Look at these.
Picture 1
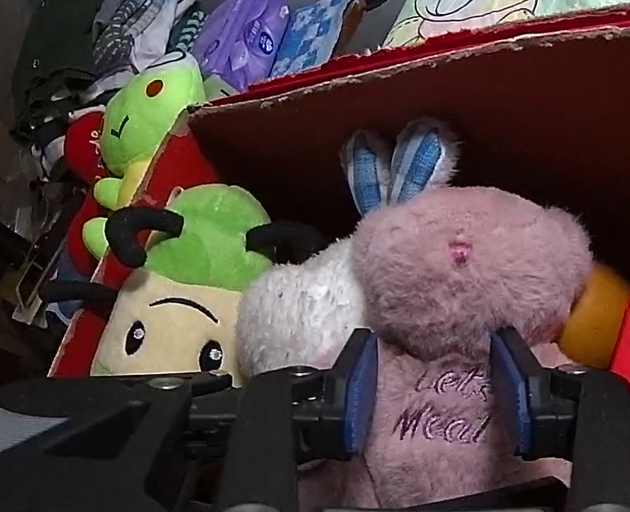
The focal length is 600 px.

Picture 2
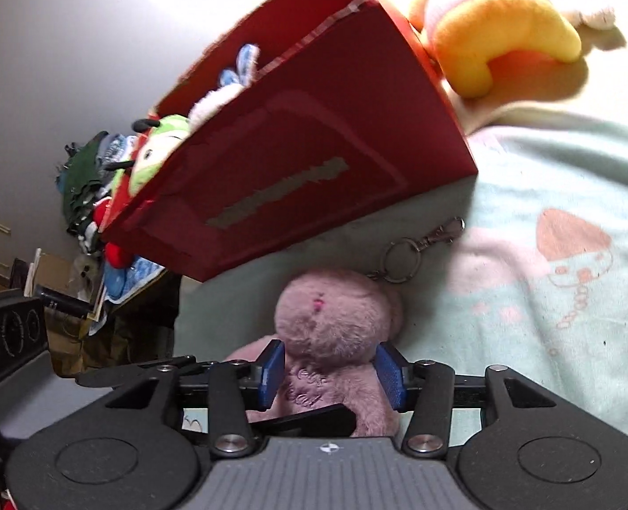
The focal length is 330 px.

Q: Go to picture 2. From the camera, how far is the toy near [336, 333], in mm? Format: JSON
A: {"answer_mm": 134}
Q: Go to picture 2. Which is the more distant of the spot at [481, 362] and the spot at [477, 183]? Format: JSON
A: {"answer": "spot at [477, 183]"}
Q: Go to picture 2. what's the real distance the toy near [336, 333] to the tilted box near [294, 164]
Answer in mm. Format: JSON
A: {"answer_mm": 102}
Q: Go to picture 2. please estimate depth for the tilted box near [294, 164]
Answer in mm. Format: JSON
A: {"answer_mm": 187}
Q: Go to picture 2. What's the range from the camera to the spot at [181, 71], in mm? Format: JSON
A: {"answer_mm": 656}
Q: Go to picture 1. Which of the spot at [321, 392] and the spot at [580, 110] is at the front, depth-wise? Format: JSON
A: {"answer": "spot at [321, 392]"}
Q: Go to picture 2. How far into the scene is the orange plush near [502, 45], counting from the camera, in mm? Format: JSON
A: {"answer_mm": 160}
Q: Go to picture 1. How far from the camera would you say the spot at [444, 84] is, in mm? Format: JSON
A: {"answer_mm": 183}
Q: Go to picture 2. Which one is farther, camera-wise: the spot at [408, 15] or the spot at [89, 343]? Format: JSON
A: {"answer": "spot at [89, 343]"}
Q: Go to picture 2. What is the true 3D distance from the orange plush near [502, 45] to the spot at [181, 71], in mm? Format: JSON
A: {"answer_mm": 727}
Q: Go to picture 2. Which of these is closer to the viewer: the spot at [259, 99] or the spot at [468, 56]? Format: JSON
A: {"answer": "spot at [259, 99]"}
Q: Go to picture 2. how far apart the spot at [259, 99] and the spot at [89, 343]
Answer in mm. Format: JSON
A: {"answer_mm": 1171}
